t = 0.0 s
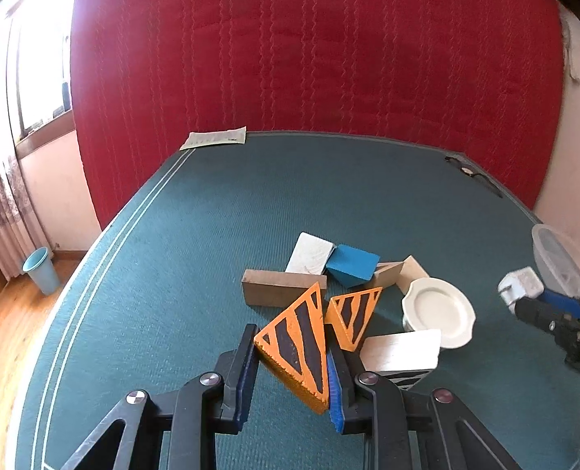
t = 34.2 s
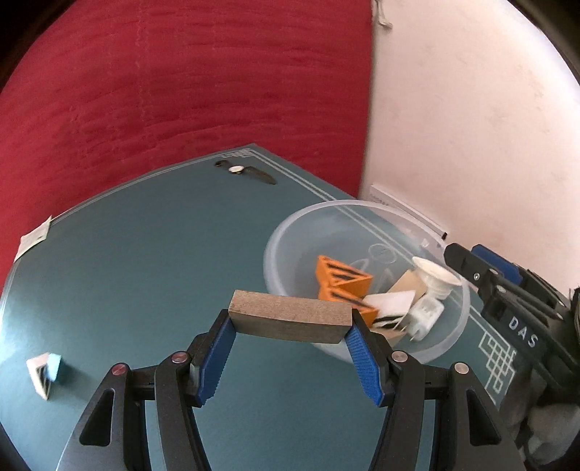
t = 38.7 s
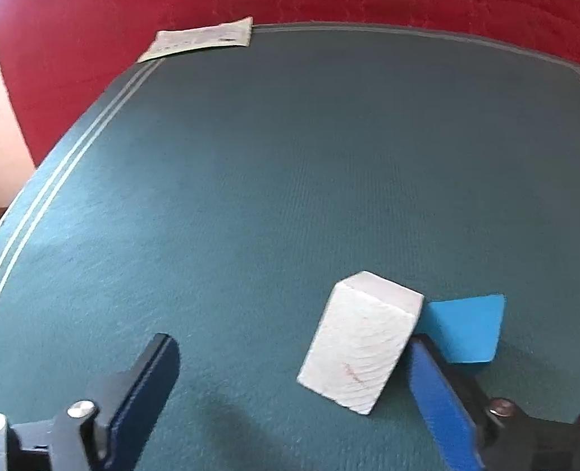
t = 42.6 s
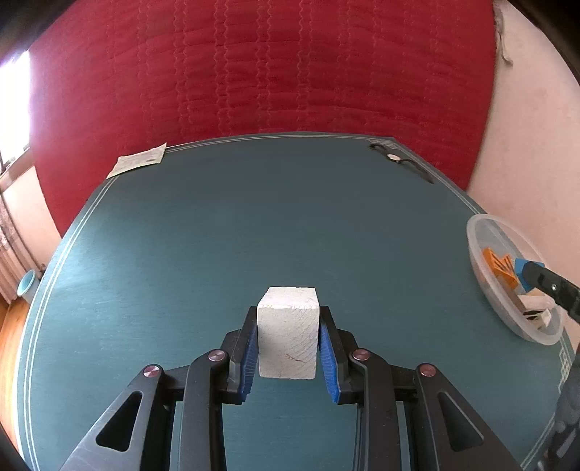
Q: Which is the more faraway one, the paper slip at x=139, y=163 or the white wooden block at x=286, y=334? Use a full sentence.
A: Of the pair the paper slip at x=139, y=163 and the white wooden block at x=286, y=334, the one farther out is the paper slip.
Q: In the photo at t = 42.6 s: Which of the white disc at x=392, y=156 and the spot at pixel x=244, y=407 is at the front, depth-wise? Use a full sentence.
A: The white disc at x=392, y=156 and the spot at pixel x=244, y=407 differ in depth, and the closer of them is the spot at pixel x=244, y=407.
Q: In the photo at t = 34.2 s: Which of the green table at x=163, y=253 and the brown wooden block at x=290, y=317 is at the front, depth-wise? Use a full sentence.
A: Between the brown wooden block at x=290, y=317 and the green table at x=163, y=253, the nearer to the camera turns out to be the brown wooden block.
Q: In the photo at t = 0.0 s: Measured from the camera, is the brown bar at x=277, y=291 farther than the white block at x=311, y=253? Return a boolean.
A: false
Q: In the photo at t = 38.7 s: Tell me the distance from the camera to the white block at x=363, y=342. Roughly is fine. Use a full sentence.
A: Looking through the camera, the white block at x=363, y=342 is about 11 cm away.
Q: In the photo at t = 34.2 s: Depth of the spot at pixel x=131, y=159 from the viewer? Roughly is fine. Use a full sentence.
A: From the lens, the spot at pixel x=131, y=159 is about 43 cm away.
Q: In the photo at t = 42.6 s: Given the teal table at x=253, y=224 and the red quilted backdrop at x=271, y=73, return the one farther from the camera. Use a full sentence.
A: Seen from the camera, of the teal table at x=253, y=224 and the red quilted backdrop at x=271, y=73 the further one is the red quilted backdrop.
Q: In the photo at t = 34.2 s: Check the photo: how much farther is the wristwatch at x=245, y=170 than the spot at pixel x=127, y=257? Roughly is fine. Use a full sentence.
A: Taking the spot at pixel x=127, y=257 as the reference, the wristwatch at x=245, y=170 is farther away by 19 cm.
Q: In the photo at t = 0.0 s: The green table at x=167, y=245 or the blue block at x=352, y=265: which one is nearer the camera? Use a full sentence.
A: Looking at the green table at x=167, y=245 and the blue block at x=352, y=265, the camera sits closer to the blue block.
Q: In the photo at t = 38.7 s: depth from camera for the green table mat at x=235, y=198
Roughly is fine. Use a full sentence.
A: The range from the camera to the green table mat at x=235, y=198 is 19 cm.
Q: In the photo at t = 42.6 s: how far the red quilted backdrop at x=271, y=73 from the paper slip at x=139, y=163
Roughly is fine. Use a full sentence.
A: The red quilted backdrop at x=271, y=73 and the paper slip at x=139, y=163 are 37 cm apart.
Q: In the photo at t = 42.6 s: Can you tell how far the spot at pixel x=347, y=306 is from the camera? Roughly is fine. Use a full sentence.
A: The spot at pixel x=347, y=306 lies at roughly 18 cm from the camera.
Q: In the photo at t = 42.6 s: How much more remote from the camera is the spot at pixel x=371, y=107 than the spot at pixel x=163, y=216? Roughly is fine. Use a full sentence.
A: From the viewpoint, the spot at pixel x=371, y=107 is farther than the spot at pixel x=163, y=216 by approximately 24 cm.
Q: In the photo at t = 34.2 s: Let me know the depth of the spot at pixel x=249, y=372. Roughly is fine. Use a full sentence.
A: The spot at pixel x=249, y=372 has a depth from the camera of 17 cm.
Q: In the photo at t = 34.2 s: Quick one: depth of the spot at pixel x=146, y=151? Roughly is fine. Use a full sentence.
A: The spot at pixel x=146, y=151 lies at roughly 44 cm from the camera.
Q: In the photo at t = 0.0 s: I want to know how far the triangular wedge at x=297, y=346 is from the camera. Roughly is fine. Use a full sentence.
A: The triangular wedge at x=297, y=346 lies at roughly 9 cm from the camera.
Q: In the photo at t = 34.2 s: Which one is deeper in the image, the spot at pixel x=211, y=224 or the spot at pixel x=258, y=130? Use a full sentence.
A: In terms of distance to the camera, between the spot at pixel x=258, y=130 and the spot at pixel x=211, y=224 the larger belongs to the spot at pixel x=258, y=130.
